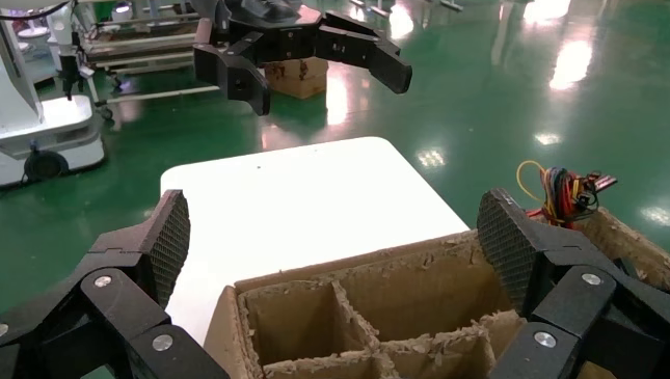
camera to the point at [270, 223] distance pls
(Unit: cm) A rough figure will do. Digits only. 92
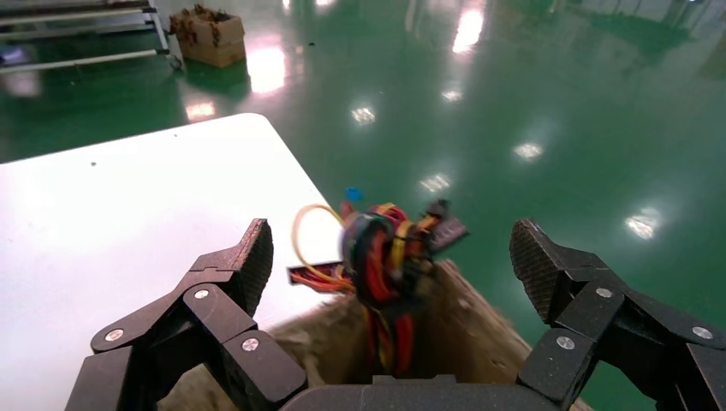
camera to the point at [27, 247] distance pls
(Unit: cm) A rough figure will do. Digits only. 58
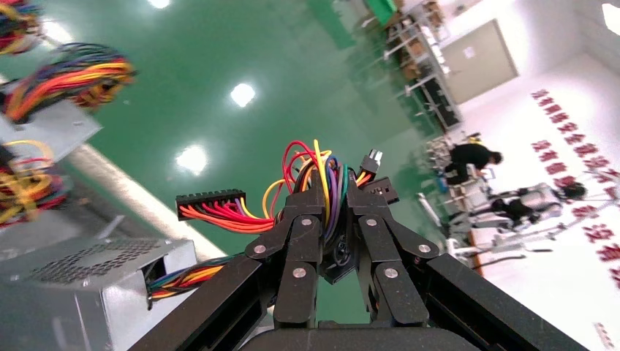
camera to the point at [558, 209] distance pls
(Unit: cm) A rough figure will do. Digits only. 423
